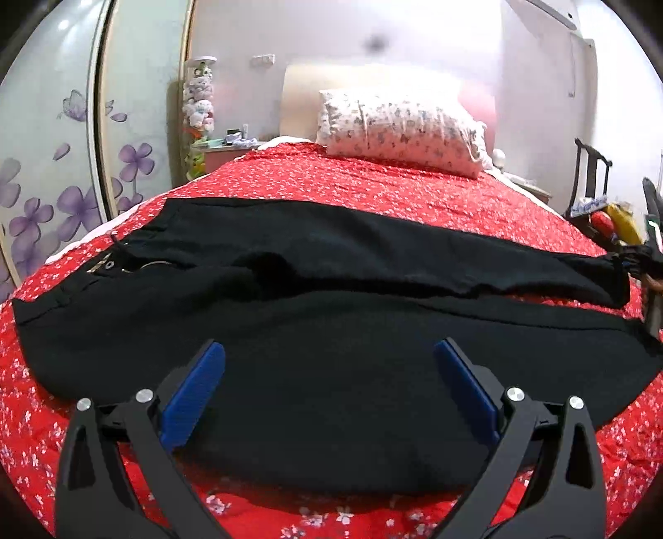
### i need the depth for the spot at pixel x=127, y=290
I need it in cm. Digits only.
18.1

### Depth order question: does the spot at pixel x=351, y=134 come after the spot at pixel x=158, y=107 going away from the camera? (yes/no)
No

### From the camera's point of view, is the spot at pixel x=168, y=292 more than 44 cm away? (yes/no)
No

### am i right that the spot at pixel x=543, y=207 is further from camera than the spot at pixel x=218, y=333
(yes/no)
Yes

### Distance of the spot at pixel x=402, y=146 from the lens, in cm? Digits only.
92.8

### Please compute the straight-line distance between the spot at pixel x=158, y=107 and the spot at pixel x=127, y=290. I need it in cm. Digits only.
191.8

